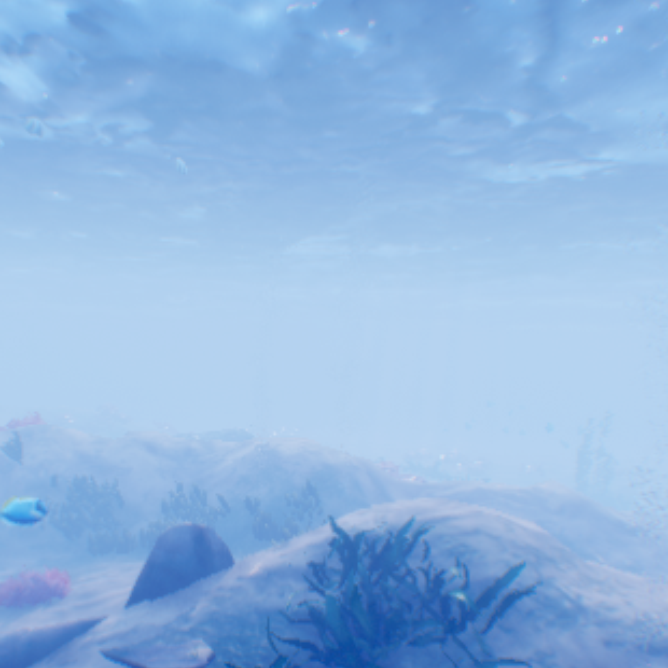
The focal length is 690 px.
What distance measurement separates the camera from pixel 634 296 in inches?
2292

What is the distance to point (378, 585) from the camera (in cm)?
867

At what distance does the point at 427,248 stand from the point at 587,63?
22988 mm

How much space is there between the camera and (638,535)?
60.2ft

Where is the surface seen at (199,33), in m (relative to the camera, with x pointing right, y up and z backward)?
(-3.14, 6.54, -16.14)

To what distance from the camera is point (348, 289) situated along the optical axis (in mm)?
59799

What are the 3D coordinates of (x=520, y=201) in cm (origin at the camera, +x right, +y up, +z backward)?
(719, 502, -3027)

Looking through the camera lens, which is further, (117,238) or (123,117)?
(117,238)

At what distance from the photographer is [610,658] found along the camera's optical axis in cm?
804

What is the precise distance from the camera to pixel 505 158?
976 inches

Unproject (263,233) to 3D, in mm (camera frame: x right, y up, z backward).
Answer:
(-3990, 5057, -37615)

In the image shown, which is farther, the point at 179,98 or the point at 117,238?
the point at 117,238

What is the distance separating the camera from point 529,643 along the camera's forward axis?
8.20 meters

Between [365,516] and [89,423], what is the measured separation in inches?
1378

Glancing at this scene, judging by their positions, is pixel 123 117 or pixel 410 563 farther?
pixel 123 117

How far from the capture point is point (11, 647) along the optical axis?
339 inches

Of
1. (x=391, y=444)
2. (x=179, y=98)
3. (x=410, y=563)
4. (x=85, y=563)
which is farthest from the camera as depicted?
(x=391, y=444)

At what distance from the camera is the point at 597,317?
248ft

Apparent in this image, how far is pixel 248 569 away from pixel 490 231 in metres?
28.5

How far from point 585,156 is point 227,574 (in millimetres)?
19495

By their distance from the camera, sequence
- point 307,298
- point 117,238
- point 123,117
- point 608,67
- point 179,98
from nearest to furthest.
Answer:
point 608,67
point 179,98
point 123,117
point 117,238
point 307,298

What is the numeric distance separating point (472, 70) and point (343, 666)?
1474 centimetres

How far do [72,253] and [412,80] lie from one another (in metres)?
32.9
